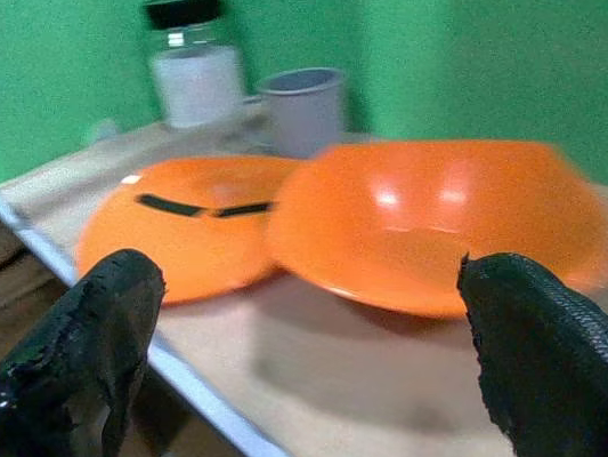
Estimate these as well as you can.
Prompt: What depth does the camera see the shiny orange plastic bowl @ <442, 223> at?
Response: 0.322m

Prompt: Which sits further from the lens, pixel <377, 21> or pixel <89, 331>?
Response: Pixel <377, 21>

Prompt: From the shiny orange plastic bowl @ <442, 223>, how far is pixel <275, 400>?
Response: 0.170m

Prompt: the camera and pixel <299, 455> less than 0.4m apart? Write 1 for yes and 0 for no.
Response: 1

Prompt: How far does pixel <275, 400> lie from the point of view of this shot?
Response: 0.226m

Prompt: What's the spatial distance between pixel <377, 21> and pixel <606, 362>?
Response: 0.442m

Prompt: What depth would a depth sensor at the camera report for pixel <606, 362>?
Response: 0.062m

